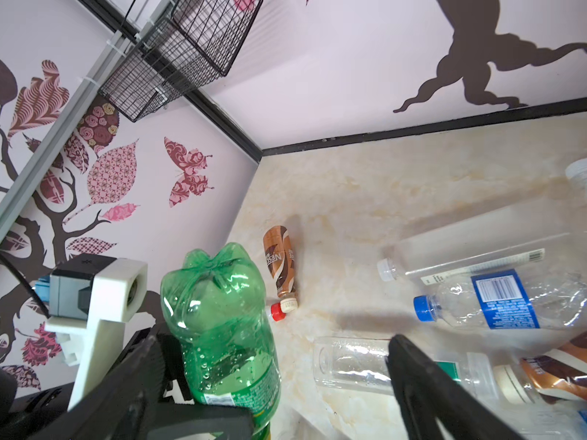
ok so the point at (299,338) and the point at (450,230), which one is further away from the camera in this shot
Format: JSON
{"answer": "point at (299,338)"}

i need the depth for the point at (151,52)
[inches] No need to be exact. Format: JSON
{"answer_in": 21}

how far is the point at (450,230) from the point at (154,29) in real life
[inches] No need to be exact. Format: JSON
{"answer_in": 25}

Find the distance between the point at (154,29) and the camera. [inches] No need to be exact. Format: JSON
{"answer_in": 19}

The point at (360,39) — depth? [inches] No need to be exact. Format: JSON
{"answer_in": 17}

